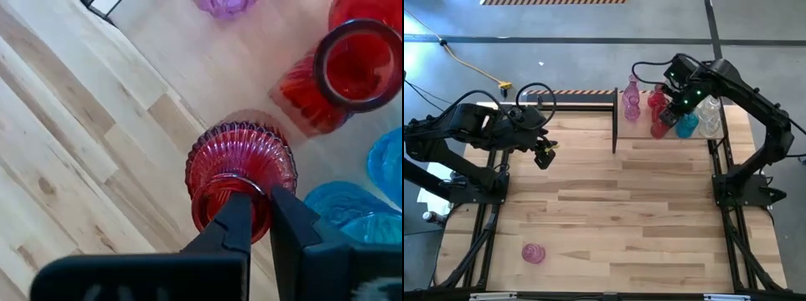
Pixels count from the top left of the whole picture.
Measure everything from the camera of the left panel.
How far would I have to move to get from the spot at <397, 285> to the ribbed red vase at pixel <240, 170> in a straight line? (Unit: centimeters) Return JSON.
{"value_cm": 7.6}
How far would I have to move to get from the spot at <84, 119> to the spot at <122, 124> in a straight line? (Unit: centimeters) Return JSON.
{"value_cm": 6.0}
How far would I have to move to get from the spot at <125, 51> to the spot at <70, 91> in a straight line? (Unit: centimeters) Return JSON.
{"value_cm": 10.2}
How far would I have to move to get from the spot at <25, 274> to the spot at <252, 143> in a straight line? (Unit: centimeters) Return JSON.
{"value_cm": 50.3}
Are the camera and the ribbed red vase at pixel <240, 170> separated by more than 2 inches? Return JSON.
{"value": true}
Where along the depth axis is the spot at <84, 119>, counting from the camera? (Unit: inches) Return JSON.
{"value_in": 16.4}
